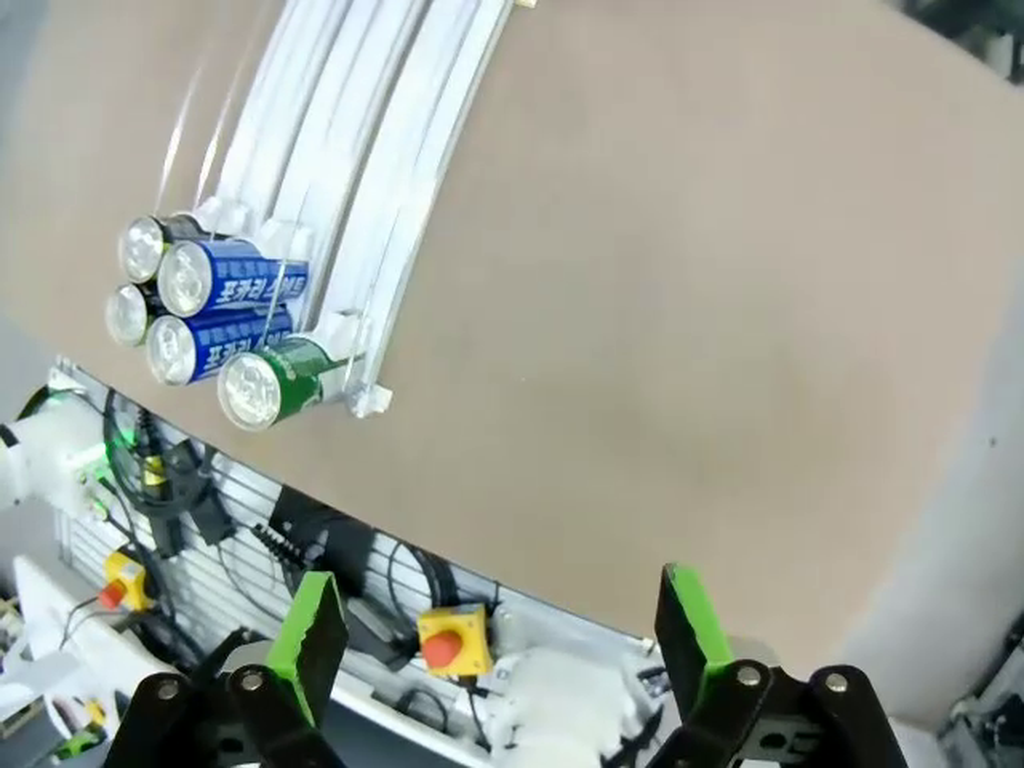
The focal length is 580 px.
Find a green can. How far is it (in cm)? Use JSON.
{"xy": [272, 383], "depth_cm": 35.0}
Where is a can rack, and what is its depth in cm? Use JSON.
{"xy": [364, 87], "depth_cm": 42.8}
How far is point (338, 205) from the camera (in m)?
0.455
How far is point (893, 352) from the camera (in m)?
0.399
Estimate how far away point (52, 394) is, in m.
0.764
